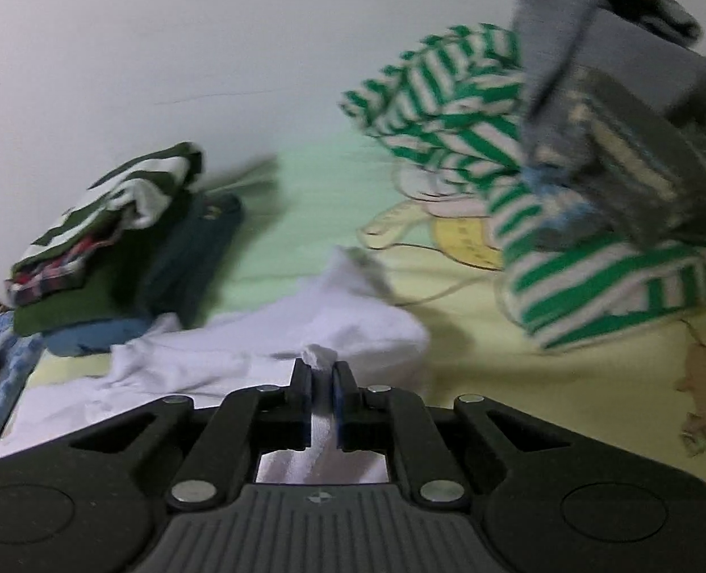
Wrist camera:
I'm checking: the spot at pixel <228, 211> further than 20 cm from the camera?
Answer:
Yes
Let me know whether the bed sheet located at <578, 379> is farther from the camera than 41 cm.
Answer:
No
Ranking the spot at pixel <396, 5> and the spot at pixel <500, 288> by distance from the camera, which comes out farther?
Answer:
The spot at pixel <396, 5> is the more distant one.
quick q: the spot at pixel <651, 245> under 8.7 cm from the cam?
Answer:
No
distance camera the spot at pixel <619, 129>
Round it.
Answer:
Roughly 16 cm from the viewpoint.
If I'm looking through this camera, how far away is the spot at pixel <36, 266>? Round it.
Answer:
33 cm.
Give the depth of the spot at pixel <446, 149> relative to the camera. Round it.
Answer:
About 28 cm.
